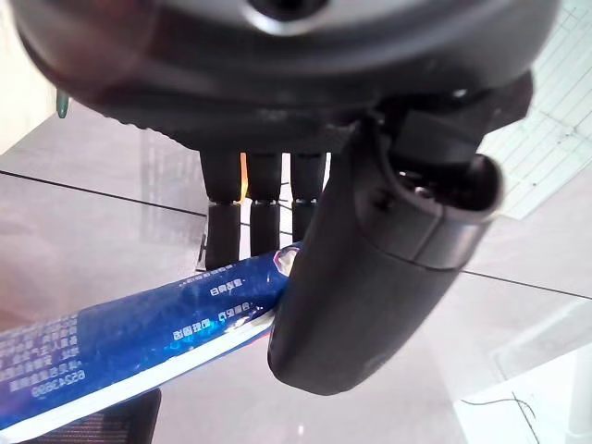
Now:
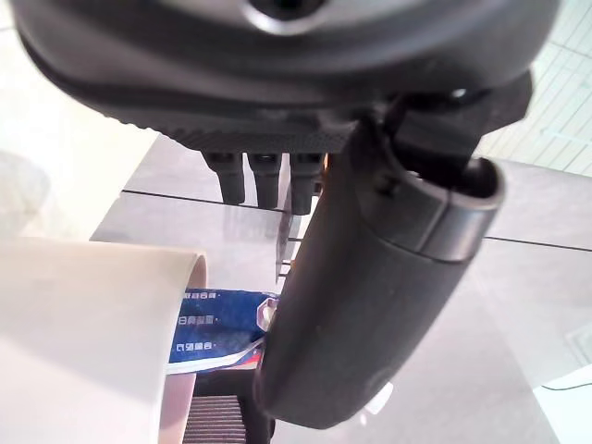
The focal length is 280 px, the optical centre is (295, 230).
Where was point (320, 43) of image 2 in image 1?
on the gripper
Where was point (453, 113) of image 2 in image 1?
on the gripper
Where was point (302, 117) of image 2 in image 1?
on the gripper
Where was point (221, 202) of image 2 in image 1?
moved
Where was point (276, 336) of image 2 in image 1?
on the gripper
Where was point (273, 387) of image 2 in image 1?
on the gripper
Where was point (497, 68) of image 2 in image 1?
on the gripper
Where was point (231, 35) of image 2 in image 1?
on the gripper
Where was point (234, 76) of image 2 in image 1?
on the gripper
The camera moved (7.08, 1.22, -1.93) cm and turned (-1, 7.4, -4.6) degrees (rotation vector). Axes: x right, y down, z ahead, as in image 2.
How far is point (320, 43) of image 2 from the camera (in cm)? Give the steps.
In image 1: it moves with the camera, so can't triangulate
Depth ≈ 4.4 cm
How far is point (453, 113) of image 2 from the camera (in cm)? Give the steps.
In image 1: it moves with the camera, so can't triangulate
Depth ≈ 6.0 cm
